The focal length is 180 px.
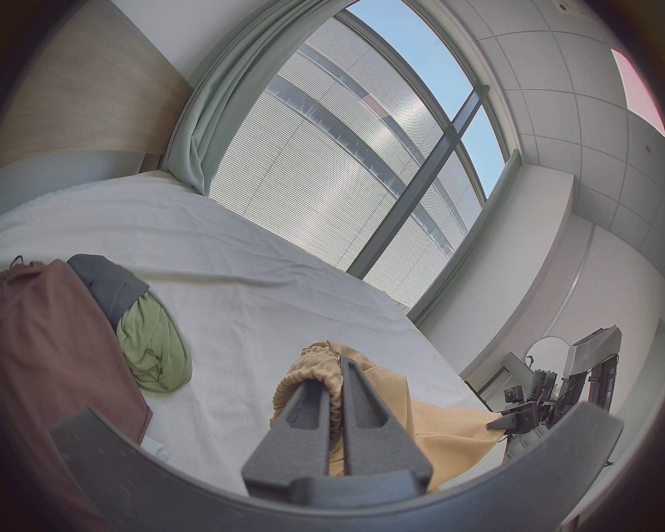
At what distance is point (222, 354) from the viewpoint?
258mm

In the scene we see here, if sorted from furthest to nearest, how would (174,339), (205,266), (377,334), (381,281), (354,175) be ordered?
(381,281) > (354,175) > (377,334) > (205,266) > (174,339)

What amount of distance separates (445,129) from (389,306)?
5.562 feet

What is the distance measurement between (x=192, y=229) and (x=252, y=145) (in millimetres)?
687

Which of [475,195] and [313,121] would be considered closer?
[313,121]

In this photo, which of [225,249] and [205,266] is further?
[225,249]

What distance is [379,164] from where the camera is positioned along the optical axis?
1.230 m

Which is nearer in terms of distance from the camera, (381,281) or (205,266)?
(205,266)

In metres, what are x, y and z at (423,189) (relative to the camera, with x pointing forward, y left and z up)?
(1.330, -0.756, 0.638)

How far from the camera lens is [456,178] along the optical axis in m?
1.461

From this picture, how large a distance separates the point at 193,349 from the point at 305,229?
111.0cm

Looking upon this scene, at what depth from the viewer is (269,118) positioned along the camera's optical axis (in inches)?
32.46

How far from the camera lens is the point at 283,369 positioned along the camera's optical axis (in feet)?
1.033

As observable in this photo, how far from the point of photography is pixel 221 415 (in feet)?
0.573

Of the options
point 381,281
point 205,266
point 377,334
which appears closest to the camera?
point 205,266

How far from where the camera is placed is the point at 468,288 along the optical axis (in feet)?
5.442

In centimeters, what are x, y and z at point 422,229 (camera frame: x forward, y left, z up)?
(154.9, -84.3, 34.5)

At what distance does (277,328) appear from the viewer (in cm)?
40.5

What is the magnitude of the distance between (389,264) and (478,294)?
1.072 m

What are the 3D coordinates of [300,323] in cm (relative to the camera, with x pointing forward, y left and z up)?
(48.2, 8.8, -15.8)

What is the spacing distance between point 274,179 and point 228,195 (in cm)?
29.8

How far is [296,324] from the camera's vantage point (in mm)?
467

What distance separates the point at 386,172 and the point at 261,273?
1229 mm
